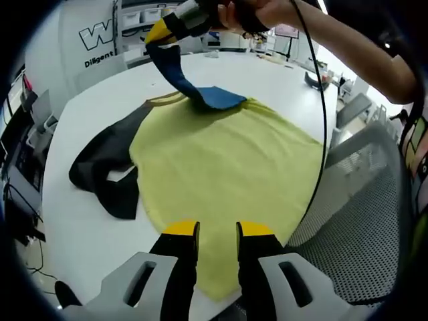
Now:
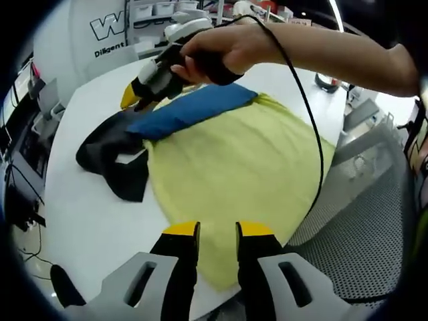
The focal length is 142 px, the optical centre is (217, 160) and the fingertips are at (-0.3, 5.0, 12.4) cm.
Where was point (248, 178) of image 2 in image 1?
[238, 187]
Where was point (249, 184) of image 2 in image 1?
[239, 193]
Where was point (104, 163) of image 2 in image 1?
[95, 180]
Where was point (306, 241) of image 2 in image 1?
[304, 243]
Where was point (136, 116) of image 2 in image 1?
[125, 131]
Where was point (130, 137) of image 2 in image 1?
[120, 153]
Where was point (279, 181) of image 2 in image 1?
[271, 188]
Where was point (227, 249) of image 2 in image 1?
[221, 259]
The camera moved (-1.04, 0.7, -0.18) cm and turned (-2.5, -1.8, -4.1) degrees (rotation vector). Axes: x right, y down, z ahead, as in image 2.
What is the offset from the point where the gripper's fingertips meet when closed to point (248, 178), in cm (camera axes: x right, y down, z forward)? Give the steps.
In image 1: (238, 187)
Lens distortion: small
With the camera's turn undone = (238, 187) rotated by (2.5, 1.8, 4.1) degrees = (241, 182)
Shift in x = 241 - 248 = -7 px, too small to triangulate
Estimated depth ~ 19.6 cm
Right of the camera ~ 4.4 cm
Down from the camera ~ 2.6 cm
From the fingertips = (right, down, depth) - fingertips = (4.4, 2.6, 19.6) - (-0.3, 5.0, 12.4) = (4.7, -2.4, 7.2) cm
Would the fingertips close on that exact spot? no
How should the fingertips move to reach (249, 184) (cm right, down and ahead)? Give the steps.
In image 1: (239, 193)
Lens distortion: small
With the camera's turn undone = (239, 193) rotated by (2.5, 1.8, 4.1) degrees = (241, 188)
Shift in x = 241 - 249 = -8 px, too small to triangulate
Estimated depth ~ 19.1 cm
Right of the camera ~ 4.4 cm
Down from the camera ~ 3.4 cm
From the fingertips = (right, down, depth) - fingertips = (4.4, 3.4, 19.1) - (-0.3, 5.0, 12.4) = (4.7, -1.6, 6.7) cm
Would the fingertips close on that exact spot? no
